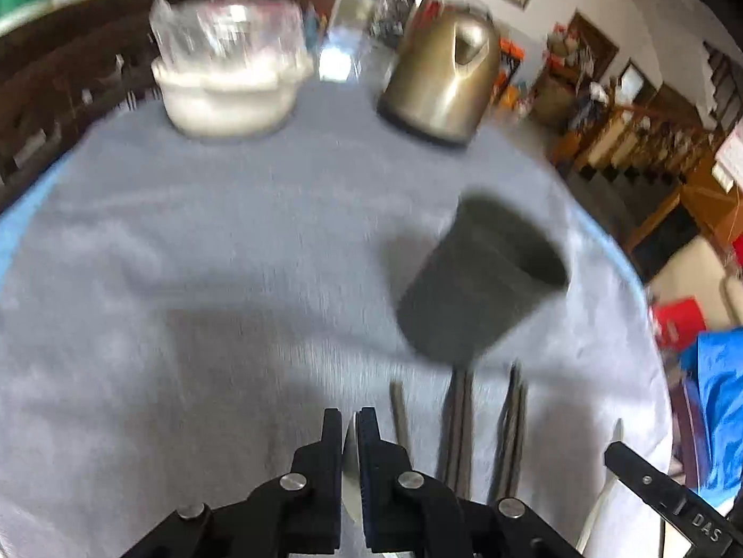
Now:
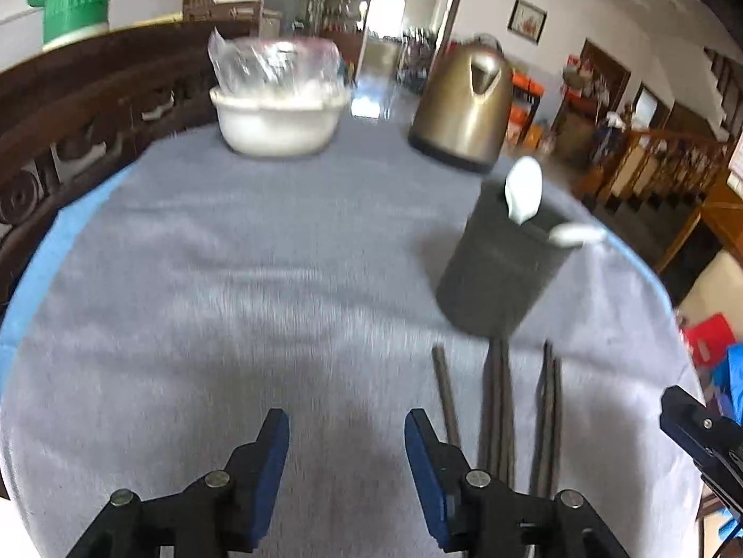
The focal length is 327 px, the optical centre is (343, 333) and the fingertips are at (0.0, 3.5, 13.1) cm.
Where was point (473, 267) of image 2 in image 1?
[442, 295]
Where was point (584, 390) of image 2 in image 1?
[550, 410]
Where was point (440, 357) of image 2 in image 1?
[398, 395]
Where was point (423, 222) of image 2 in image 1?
[388, 215]
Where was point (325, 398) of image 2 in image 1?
[274, 449]
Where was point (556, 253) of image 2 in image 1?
[532, 296]
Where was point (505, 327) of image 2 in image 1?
[470, 358]
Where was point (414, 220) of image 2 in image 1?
[378, 213]
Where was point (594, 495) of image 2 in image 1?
[551, 517]
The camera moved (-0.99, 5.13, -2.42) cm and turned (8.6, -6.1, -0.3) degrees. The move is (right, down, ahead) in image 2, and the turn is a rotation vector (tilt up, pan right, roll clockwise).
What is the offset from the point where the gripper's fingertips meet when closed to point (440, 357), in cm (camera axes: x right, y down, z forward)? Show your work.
In image 1: (398, 395)
Lens distortion: small
Without the rotation = (398, 395) rotated by (-8.6, 6.1, 0.3) degrees = (437, 450)
Shift in y = 450 - 357 = 93 px
Pixels from centre = 450 - 333 = 117 px
Depth = (focal length * move down - pixels from centre * move ahead) / shift = (327 * 5.13 - 117 * (-2.42)) / 93 = (1677.51 - (-283.14)) / 93 = 1960.65 / 93 = 21.1 cm
Right of the camera: about 6.5 cm
Down from the camera: about 1.6 cm
From the fingertips = (right, down, depth) - fingertips = (6.5, 1.6, 21.1) - (0.0, 3.5, 13.1) = (6.5, -1.9, 8.0) cm
Is that point where the fingertips would close? no
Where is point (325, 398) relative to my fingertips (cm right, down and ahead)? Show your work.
In image 1: (274, 449)
Lens distortion: small
Without the rotation = (274, 449) rotated by (-8.6, 6.1, 0.3) degrees = (306, 505)
Shift in y = 505 - 398 = 107 px
Pixels from centre = 505 - 333 = 172 px
Depth = (focal length * move down - pixels from centre * move ahead) / shift = (327 * 5.13 - 172 * (-2.42)) / 107 = (1677.51 - (-416.24)) / 107 = 2093.75 / 107 = 19.6 cm
Right of the camera = (x - centre x) * depth / focal length = (325 - 343) * 19.6 / 327 = -1.1 cm
Down from the camera = (y - centre y) * depth / focal length = (398 - 333) * 19.6 / 327 = 3.9 cm
From the fingertips = (right, down, depth) - fingertips = (-1.1, 3.9, 19.6) - (0.0, 3.5, 13.1) = (-1.1, 0.4, 6.5) cm
Is that point where the fingertips would close? no
